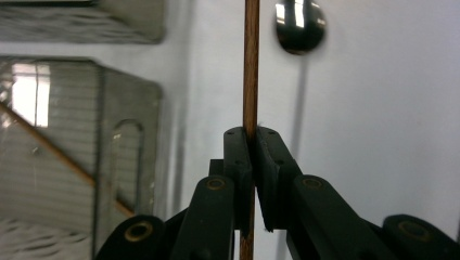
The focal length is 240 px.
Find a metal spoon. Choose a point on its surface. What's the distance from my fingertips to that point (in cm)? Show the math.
Where the fingertips would meet: pixel (250, 145), depth ≈ 11.4 cm
Metal spoon: pixel (301, 22), depth ≈ 17.7 cm
Ahead = object depth − fingertip depth = 17.7 − 11.4 = 6.3 cm
Right of the fingertips ≈ 4.4 cm
Down from the fingertips ≈ -8.9 cm
Total distance = √(ahead² + right² + down²) = √(6.3² + 4.4² + (-8.9)²) = 11.8 cm
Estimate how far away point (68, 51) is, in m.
0.22
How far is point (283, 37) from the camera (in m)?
0.18
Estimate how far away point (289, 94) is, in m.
0.18
